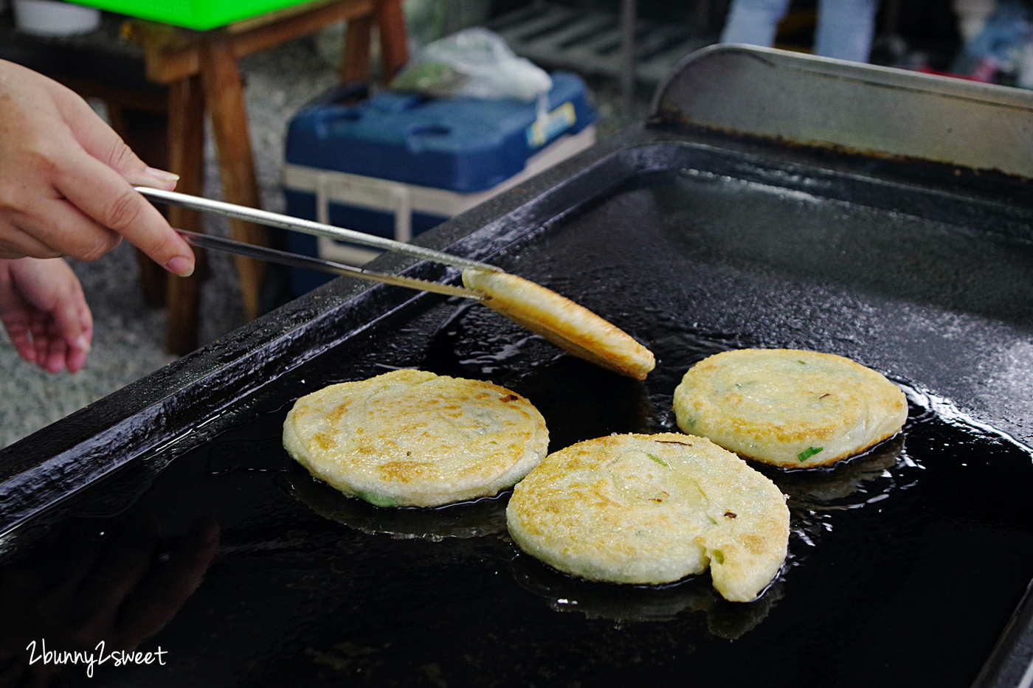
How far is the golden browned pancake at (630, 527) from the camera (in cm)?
74.6
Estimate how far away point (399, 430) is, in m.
0.791
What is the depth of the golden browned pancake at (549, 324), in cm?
82.3
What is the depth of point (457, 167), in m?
1.484
